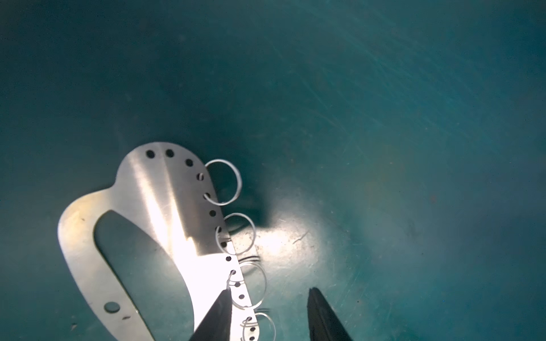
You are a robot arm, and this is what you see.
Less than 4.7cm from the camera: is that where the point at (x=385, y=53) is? No.
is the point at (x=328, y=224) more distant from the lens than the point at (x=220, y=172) Yes.
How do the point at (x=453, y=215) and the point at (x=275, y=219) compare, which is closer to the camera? The point at (x=275, y=219).
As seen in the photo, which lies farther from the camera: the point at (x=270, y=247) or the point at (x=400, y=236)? The point at (x=400, y=236).
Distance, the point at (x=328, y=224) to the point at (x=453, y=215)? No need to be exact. 12cm.
